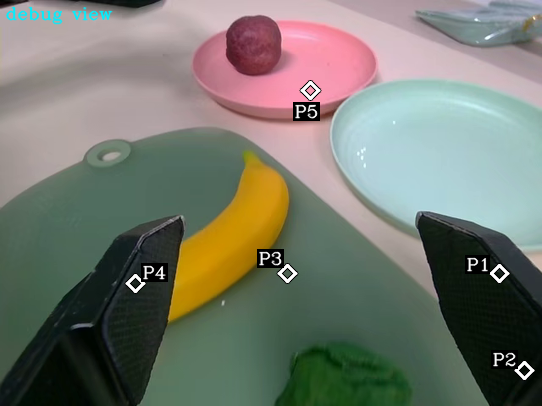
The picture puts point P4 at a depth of 7 cm.
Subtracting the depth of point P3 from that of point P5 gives 14 cm.
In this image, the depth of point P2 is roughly 6 cm.
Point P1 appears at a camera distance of 6 cm.
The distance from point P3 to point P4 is 14 cm.
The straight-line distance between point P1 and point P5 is 30 cm.
